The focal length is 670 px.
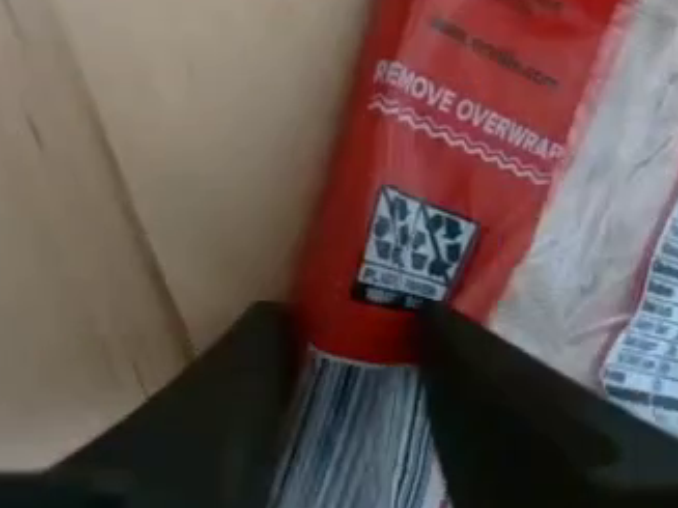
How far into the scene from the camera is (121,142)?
8.7 centimetres

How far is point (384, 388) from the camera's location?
0.112 m

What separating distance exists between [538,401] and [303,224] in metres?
0.044

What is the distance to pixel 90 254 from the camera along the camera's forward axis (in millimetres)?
89

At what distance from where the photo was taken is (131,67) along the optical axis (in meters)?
0.085

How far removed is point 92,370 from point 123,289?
0.040ft

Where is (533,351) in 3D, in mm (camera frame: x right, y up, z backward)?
(36, -18, -127)

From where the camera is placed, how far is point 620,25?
120mm

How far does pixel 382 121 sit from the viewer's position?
3.96 inches

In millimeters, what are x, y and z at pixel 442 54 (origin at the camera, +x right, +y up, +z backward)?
(16, 31, -103)

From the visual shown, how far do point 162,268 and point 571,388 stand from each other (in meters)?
0.055

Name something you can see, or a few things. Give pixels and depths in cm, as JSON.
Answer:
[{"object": "barcode", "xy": [345, 440], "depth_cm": 11.1}]

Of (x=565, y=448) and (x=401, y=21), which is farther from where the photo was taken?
(x=401, y=21)

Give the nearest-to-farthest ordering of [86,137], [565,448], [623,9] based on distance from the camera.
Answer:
[565,448]
[86,137]
[623,9]

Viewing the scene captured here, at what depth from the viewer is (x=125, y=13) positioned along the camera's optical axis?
0.274 ft

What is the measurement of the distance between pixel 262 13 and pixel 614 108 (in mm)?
70

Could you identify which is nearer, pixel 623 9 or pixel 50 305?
pixel 50 305

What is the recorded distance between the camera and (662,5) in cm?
12.4
